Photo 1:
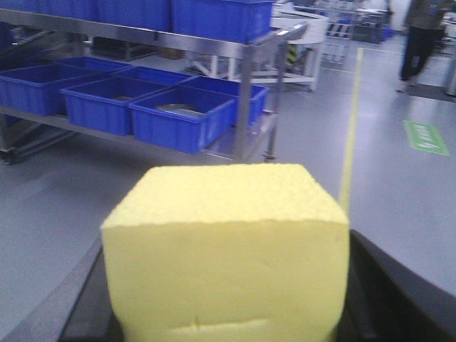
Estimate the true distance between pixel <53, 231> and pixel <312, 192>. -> ~1.76 m
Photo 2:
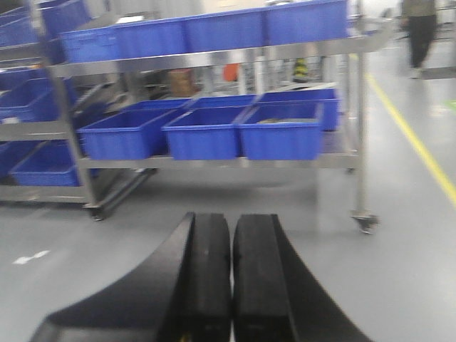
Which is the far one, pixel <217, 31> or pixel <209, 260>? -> That's pixel <217, 31>.
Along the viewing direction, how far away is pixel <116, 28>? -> About 1.58 m from the camera.
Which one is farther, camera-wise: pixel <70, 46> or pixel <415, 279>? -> Probably pixel <70, 46>.
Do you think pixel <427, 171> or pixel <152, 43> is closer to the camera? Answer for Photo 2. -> Pixel <152, 43> is nearer.
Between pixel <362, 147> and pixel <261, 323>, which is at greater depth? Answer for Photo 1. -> Pixel <362, 147> sits farther back.
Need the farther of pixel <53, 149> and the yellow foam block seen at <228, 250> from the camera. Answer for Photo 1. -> Farther: pixel <53, 149>
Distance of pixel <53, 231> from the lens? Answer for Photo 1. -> Looks like 1.62 m.
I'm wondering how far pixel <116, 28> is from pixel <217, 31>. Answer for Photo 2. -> My estimate is 0.47 m.
